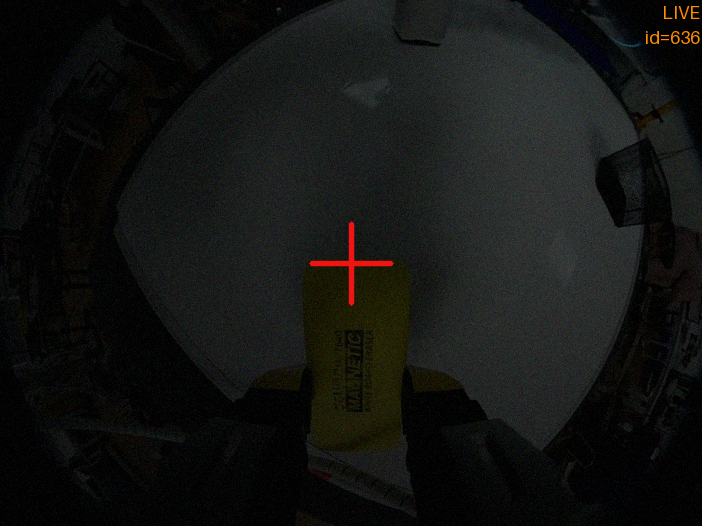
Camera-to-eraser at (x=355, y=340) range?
98 mm
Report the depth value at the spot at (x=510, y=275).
147 mm
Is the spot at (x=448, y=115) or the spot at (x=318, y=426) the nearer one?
The spot at (x=318, y=426)
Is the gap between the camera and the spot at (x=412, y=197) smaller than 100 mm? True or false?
False
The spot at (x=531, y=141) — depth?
145 mm
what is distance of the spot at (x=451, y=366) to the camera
149 mm
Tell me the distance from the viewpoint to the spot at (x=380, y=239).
150 mm
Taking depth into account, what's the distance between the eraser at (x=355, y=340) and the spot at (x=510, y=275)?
129 mm
